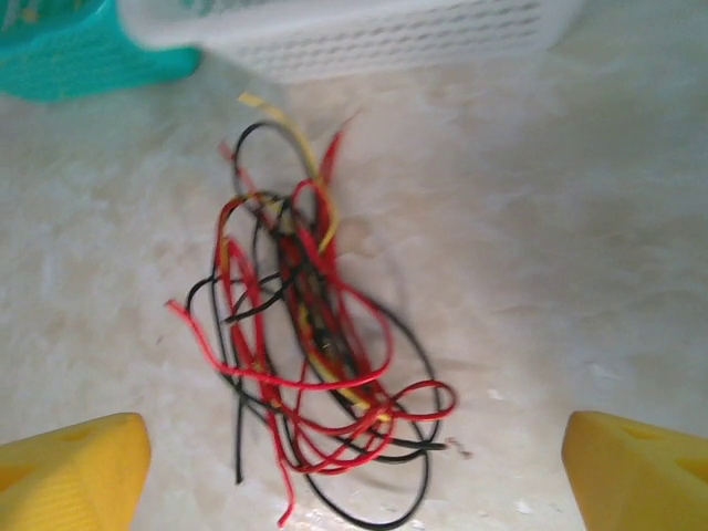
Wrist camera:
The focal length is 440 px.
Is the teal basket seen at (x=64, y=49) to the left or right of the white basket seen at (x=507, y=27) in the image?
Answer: left
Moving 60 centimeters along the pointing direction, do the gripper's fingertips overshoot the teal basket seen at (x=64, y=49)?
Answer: yes
